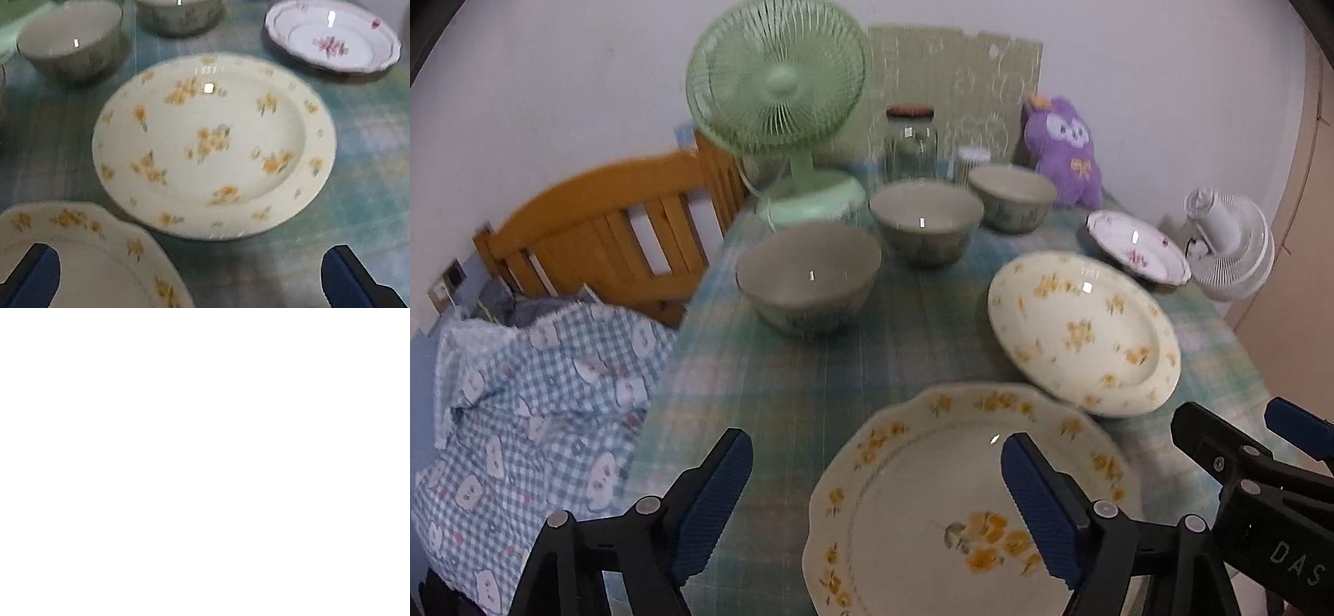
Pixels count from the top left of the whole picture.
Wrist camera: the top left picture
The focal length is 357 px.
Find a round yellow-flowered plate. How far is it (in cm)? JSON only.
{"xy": [215, 144], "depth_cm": 32.0}
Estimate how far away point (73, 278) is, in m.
0.239
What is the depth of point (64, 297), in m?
0.231
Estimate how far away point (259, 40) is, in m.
0.438
